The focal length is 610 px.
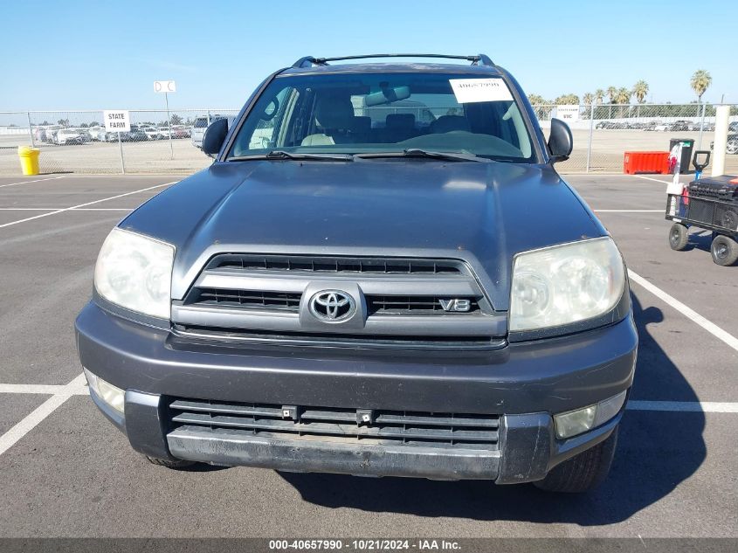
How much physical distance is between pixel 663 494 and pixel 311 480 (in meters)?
1.56

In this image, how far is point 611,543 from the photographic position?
7.72 feet

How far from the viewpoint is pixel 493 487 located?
2.71 metres

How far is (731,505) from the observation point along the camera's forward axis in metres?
2.55

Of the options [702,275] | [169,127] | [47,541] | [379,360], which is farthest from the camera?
[169,127]

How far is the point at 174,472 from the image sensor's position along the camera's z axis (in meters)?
2.83

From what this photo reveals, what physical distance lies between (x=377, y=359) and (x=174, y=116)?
24753 mm

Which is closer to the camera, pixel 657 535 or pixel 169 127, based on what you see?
pixel 657 535

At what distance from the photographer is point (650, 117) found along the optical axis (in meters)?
30.5

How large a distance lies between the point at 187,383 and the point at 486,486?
1.46 m

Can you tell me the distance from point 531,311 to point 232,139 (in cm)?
212

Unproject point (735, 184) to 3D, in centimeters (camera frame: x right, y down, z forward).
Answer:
(384, -96, 638)

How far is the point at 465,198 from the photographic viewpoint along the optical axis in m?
2.42

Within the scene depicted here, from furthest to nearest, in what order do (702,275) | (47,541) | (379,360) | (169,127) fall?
(169,127), (702,275), (47,541), (379,360)

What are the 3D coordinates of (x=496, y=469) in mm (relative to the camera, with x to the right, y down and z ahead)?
(413, 625, 1970)

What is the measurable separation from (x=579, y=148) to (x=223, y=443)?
32.5 meters

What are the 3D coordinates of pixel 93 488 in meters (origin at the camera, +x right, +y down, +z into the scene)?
(-1.22, 0.94, 2.69)

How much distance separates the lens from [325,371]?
6.35 ft

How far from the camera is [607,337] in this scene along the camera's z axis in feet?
6.77

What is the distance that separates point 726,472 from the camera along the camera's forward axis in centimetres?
280

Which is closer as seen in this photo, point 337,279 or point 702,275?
point 337,279

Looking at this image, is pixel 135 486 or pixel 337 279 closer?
pixel 337 279

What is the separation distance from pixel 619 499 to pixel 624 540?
0.28m
